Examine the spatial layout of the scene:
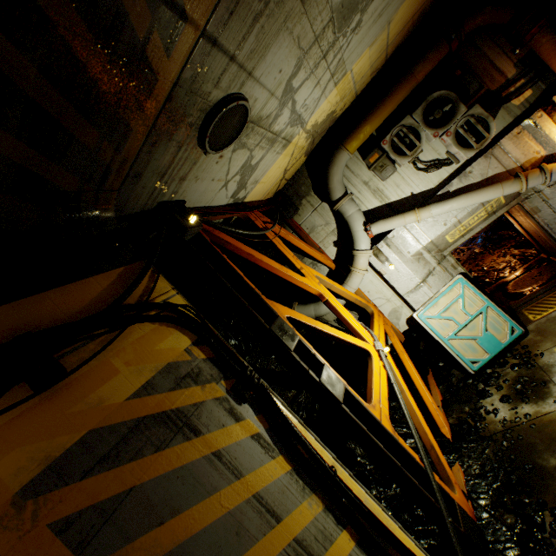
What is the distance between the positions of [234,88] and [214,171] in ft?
4.57

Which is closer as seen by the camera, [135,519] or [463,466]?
[135,519]

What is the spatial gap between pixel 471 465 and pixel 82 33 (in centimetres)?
795

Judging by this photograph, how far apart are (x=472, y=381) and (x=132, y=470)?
25.7 feet

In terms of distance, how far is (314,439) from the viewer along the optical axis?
322 centimetres

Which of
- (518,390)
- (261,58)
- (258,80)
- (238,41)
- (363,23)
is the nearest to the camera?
(238,41)

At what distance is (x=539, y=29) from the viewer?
17.3ft

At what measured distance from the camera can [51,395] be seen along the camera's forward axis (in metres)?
1.86

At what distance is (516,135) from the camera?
6.16m

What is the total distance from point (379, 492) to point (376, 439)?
1946 millimetres

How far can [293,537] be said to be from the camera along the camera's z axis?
2330mm

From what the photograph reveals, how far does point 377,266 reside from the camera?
782cm

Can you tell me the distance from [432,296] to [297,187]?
486cm

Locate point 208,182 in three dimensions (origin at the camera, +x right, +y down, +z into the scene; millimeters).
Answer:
(-1129, -1555, 4543)

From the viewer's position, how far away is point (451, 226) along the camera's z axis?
7.11 metres

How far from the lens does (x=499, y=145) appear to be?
20.7 ft

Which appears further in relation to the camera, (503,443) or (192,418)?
(503,443)

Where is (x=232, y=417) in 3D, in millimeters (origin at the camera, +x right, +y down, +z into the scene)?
(-439, 1341, 2674)

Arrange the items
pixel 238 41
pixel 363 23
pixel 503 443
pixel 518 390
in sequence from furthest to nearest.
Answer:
1. pixel 518 390
2. pixel 503 443
3. pixel 363 23
4. pixel 238 41

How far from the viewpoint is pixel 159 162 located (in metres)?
3.20

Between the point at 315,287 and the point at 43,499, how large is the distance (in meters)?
5.27

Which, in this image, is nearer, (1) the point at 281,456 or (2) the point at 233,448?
(2) the point at 233,448

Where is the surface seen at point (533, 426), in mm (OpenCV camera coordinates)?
(4735, 2741, 5145)
